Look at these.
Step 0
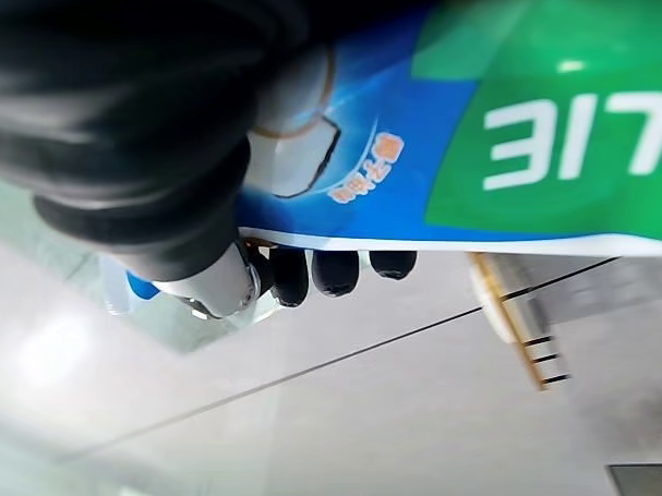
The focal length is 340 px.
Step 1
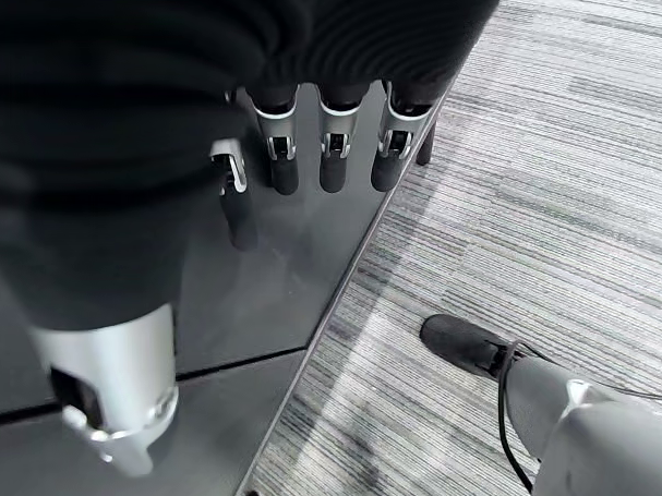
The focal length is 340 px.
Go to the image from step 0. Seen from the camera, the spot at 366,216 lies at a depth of 0.104 m.
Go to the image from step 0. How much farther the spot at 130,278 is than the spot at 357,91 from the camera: 0.070 m.
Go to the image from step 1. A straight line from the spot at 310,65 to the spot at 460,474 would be 0.608 m long.
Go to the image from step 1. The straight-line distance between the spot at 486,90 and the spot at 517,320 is 0.397 m.
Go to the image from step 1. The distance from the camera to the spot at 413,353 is 0.567 m.
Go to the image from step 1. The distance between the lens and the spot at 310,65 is 0.071 m.
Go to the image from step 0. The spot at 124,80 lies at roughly 0.051 m from the camera.
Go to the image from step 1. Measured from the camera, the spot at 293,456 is 0.572 m away.
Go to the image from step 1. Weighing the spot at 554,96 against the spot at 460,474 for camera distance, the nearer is the spot at 460,474.
